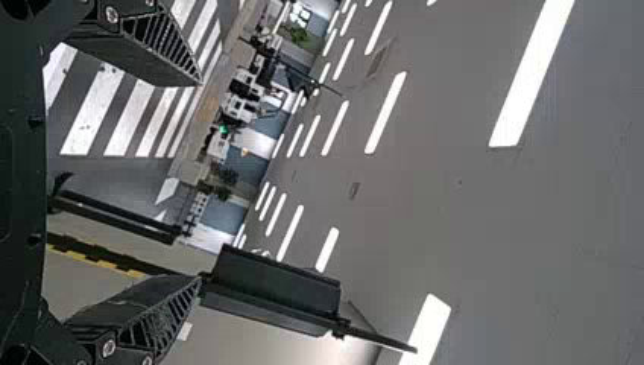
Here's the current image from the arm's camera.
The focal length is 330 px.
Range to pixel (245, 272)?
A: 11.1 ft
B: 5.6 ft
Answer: B
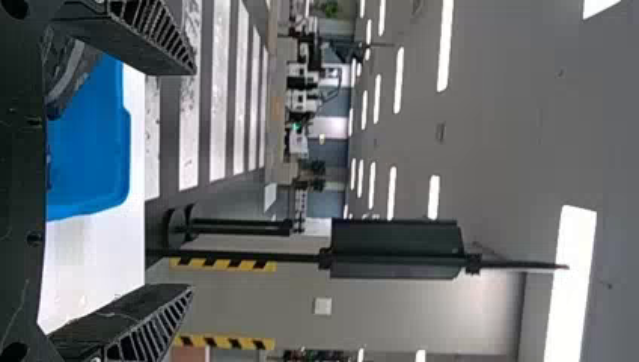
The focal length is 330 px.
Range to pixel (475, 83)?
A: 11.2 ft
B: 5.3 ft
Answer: A
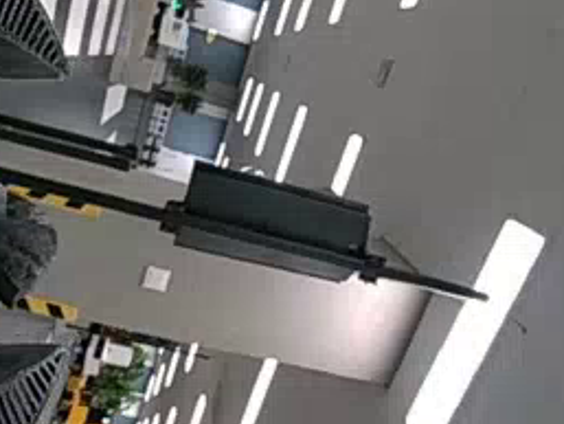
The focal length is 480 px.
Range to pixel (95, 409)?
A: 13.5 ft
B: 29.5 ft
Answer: B
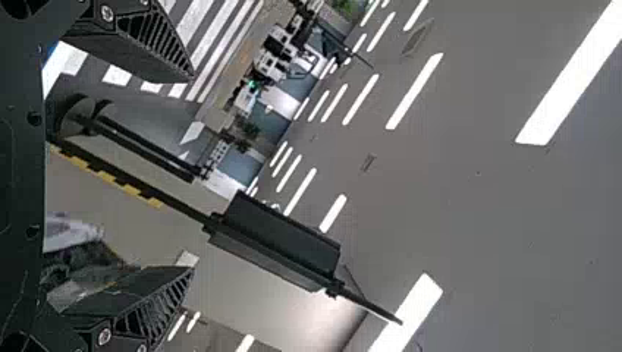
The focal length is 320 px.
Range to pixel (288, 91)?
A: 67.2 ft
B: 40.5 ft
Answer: B
